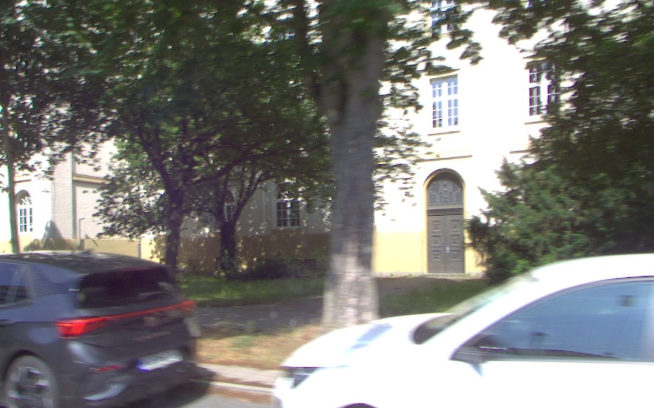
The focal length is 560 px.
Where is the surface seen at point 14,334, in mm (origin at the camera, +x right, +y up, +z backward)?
(-2693, -1071, -4509)

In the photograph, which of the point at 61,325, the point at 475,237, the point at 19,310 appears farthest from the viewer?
the point at 475,237

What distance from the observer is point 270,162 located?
1777 centimetres

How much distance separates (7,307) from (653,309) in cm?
505

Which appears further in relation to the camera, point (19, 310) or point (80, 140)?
point (80, 140)

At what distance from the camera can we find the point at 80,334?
4396 millimetres

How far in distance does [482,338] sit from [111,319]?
9.96ft

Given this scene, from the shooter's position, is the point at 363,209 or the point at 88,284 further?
the point at 363,209

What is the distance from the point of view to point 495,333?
3.22m

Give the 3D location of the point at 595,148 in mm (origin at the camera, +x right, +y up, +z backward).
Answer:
(5755, 1101, -13309)

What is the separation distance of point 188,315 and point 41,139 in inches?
384

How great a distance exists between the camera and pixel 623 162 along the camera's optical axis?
13.2 m

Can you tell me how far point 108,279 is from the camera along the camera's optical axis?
4.91 m

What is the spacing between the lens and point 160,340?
495 cm

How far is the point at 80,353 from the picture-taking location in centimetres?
429

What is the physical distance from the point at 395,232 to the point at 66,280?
22906 mm

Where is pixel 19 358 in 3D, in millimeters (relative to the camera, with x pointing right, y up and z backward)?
(-2775, -1334, -4705)

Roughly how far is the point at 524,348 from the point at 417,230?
77.7 ft

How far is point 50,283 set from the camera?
15.4 ft

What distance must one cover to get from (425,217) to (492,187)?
10.2ft

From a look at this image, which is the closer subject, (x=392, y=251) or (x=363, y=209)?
(x=363, y=209)

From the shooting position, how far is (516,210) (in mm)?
19950

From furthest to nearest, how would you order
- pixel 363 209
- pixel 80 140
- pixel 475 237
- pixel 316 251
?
pixel 316 251
pixel 475 237
pixel 80 140
pixel 363 209
